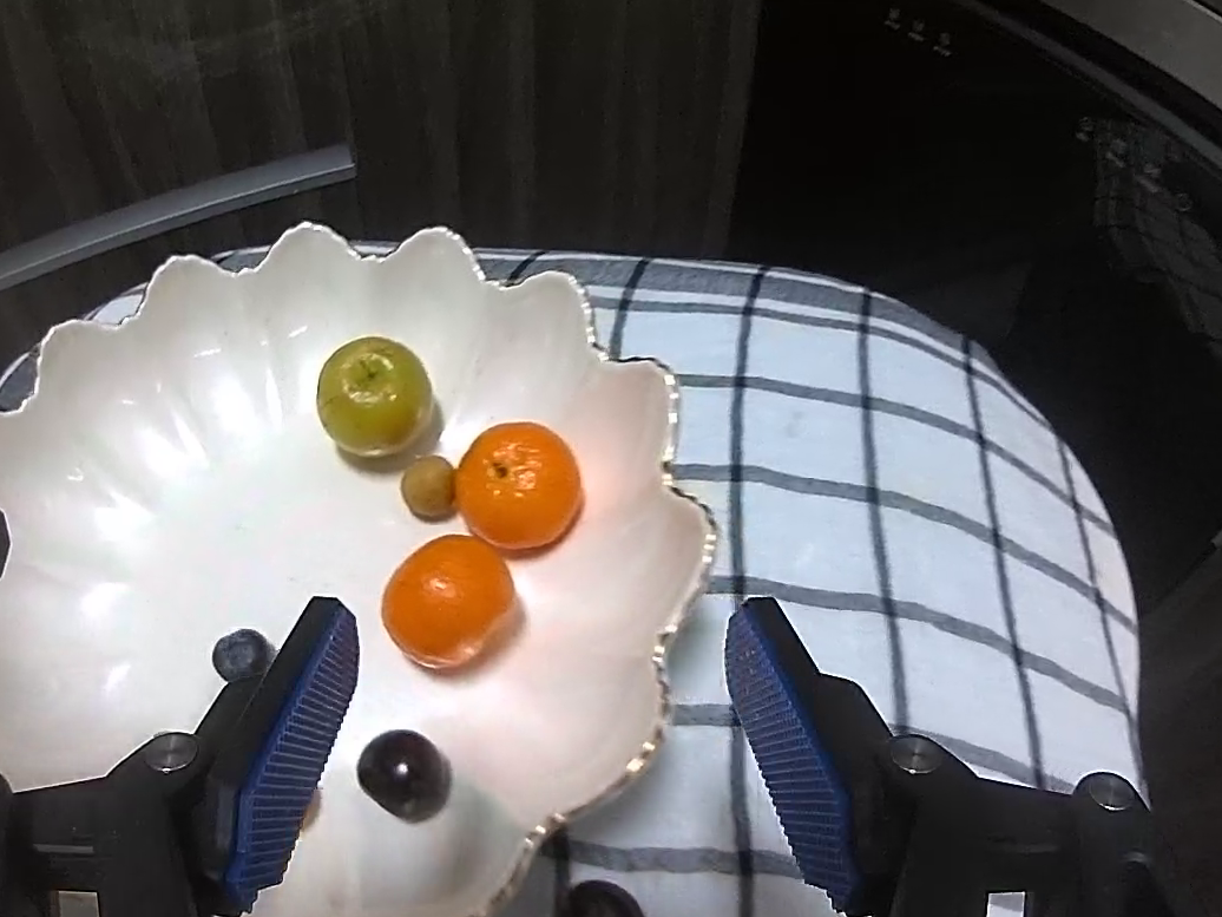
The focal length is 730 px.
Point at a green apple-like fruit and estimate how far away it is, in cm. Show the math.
Position in the image: (369, 391)
Endpoints: (373, 336), (373, 456)
Span in pixels = 456 − 336 = 120 px
Real span ≈ 4.7 cm
Depth = focal length × real span / span in pixels = 730 × 4.7 / 120 = 28.6 cm
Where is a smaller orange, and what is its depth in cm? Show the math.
Position in the image: (520, 486)
Endpoints: (509, 422), (527, 549)
Span in pixels = √((527 − 509)² + (549 − 422)²) = 128 px
Real span ≈ 4.6 cm
Depth = focal length × real span / span in pixels = 730 × 4.6 / 128 = 26.2 cm
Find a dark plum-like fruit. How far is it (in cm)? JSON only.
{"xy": [402, 768], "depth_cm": 19.3}
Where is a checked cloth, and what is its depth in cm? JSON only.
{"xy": [881, 486], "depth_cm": 29.0}
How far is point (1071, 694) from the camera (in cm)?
21.4
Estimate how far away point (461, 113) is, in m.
0.634
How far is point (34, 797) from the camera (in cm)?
6.4
